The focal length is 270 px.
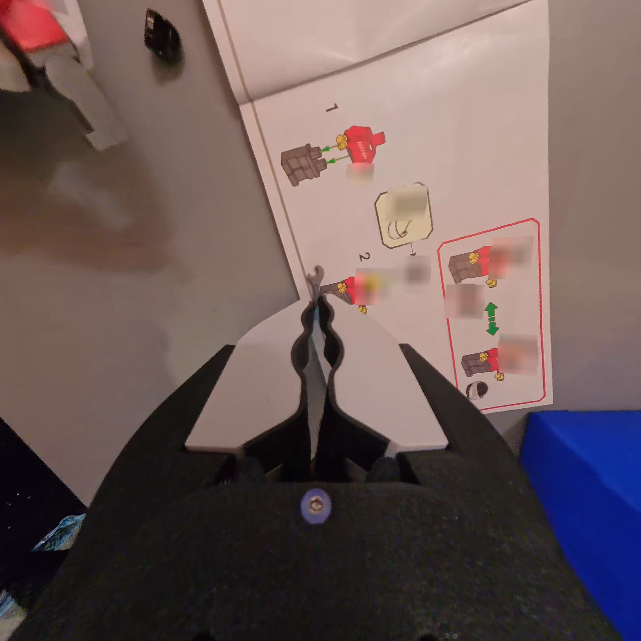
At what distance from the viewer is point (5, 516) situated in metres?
0.207

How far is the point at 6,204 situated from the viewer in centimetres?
13.5

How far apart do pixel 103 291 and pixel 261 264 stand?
91 millimetres

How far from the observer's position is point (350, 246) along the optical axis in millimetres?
137

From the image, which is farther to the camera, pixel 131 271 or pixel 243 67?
pixel 131 271

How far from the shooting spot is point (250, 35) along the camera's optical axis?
0.109 meters

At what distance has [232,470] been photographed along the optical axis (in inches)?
2.37

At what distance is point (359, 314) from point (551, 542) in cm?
8.0

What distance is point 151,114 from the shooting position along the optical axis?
0.397 feet

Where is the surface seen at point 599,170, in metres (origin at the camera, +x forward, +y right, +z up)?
(0.124, 0.129, 0.069)

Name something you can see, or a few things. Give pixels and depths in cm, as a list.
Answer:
- open instruction booklet [451, 139]: 12.1 cm
- tiny grey toy wrench [316, 277]: 14.1 cm

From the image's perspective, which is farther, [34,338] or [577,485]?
[34,338]

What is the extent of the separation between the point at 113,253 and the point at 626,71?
248 mm

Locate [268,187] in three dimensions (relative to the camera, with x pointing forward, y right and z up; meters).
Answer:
(0.129, -0.025, 0.064)

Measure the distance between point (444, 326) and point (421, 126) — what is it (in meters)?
0.098

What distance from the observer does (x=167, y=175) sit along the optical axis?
129 millimetres

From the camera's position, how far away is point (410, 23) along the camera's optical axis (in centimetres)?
10.7

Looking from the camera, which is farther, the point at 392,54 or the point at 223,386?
the point at 392,54
